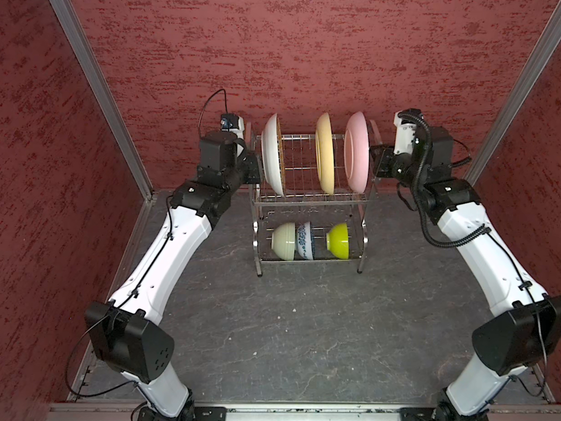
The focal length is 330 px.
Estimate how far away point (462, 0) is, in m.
0.776
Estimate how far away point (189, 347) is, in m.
0.873
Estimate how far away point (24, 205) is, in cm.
69.1
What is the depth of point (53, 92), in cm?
77.3
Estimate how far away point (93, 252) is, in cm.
94.2
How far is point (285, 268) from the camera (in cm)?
102.7
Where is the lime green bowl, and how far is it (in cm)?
(338, 238), 93.5 cm
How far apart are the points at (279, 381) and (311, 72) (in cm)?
81.7
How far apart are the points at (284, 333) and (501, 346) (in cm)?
54.7
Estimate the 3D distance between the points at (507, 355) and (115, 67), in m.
1.098
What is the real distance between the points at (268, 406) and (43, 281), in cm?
59.5
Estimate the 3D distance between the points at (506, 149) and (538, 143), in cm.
13.7
